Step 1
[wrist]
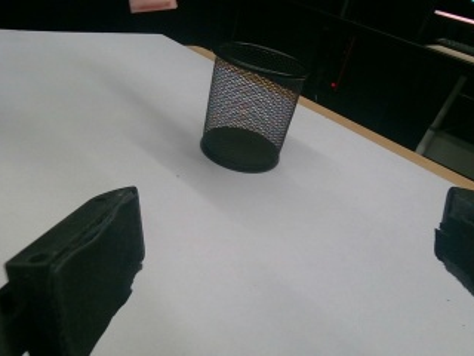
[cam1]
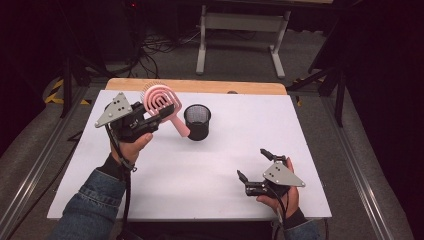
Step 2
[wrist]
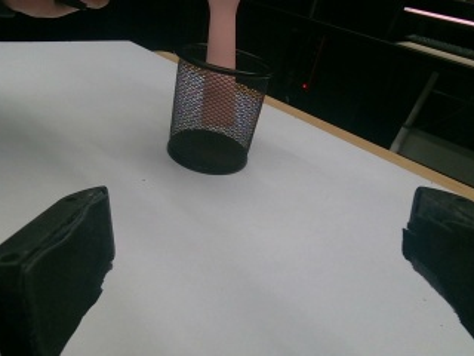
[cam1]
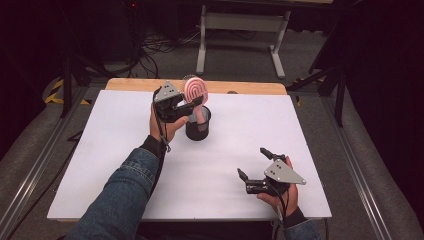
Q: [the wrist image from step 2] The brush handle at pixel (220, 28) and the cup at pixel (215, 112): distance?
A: 7.3 cm
